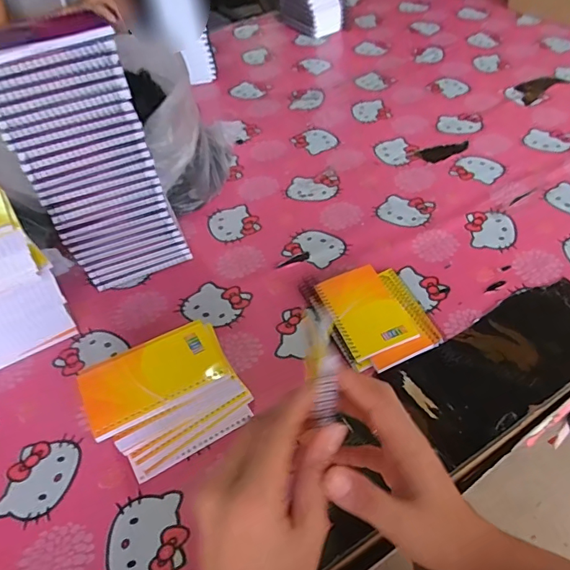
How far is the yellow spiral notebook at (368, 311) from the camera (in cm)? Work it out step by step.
Endpoints: (328, 278), (372, 365)
Actual span ≈ 11.6 cm
Span in pixels = sqrt((372 - 328)^2 + (365 - 278)^2) = 97 px
Focal length ≈ 480 px
Distance = focal length * actual span / span in pixels = 480 * 11.6 / 97 = 57.4 cm
